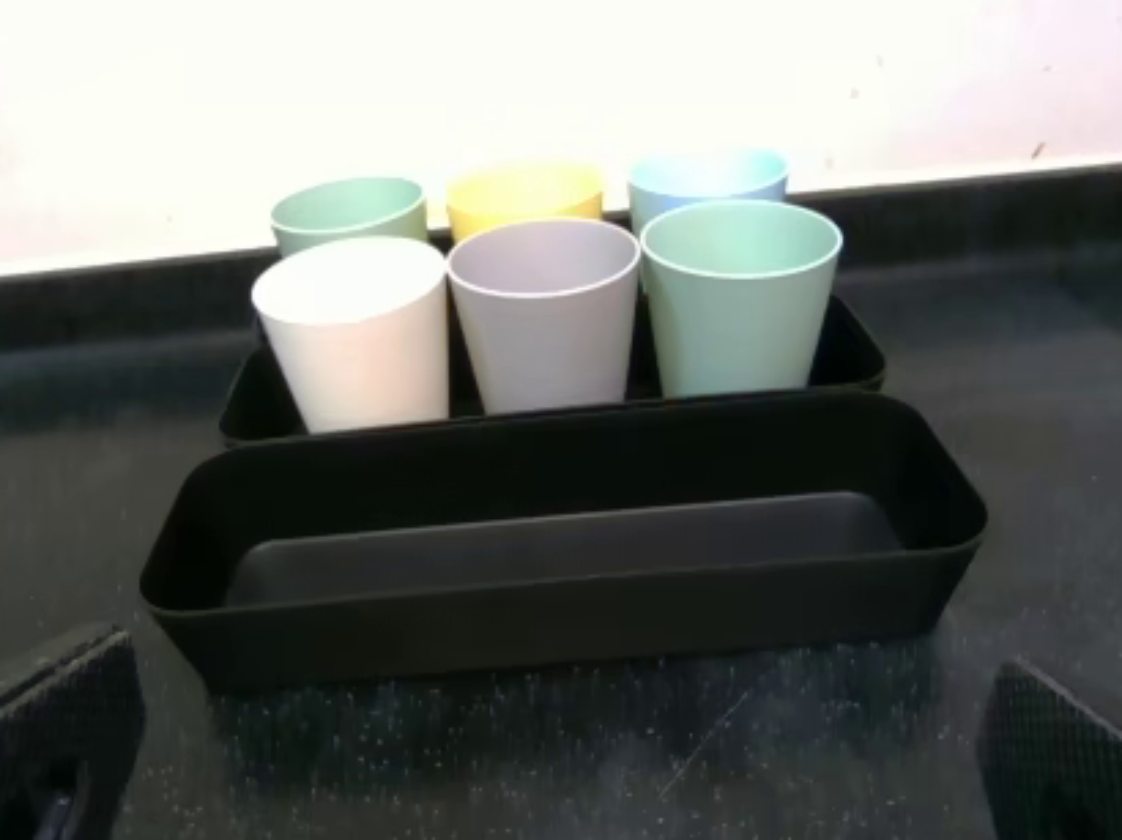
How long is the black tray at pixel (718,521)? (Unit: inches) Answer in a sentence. From one end to the other, the black tray at pixel (718,521) is roughly 10.3 in.
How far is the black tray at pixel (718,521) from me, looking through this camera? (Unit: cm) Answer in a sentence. The z-distance from the camera to the black tray at pixel (718,521) is 33.6 cm.
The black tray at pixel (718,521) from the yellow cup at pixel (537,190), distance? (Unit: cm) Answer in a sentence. The vector from the black tray at pixel (718,521) to the yellow cup at pixel (537,190) has a length of 20.0 cm.
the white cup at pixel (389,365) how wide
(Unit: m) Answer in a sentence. Measured across, the white cup at pixel (389,365) comes to 0.066 m.
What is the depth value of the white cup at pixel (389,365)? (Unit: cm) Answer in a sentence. From the lens, the white cup at pixel (389,365) is about 33.6 cm away.
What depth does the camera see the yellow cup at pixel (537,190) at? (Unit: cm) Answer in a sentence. From the lens, the yellow cup at pixel (537,190) is about 44.5 cm away.
